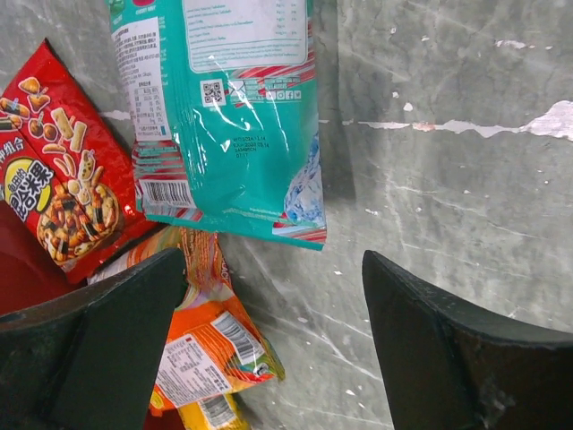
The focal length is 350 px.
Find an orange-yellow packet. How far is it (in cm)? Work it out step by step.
Pixel: (218, 412)
Edge pixels: (178, 412), (240, 412)
Size in the image = 240 - 178 = 62 px
Actual size: about 5.0 cm
Distance = focal length * actual size / size in the image = 350 * 5.0 / 62 = 28.2 cm
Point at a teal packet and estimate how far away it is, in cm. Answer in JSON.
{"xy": [218, 73], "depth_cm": 16.5}
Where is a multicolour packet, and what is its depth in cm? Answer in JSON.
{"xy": [218, 354], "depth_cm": 23.3}
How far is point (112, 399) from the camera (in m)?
0.093
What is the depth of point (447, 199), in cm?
18.3
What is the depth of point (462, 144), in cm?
17.1
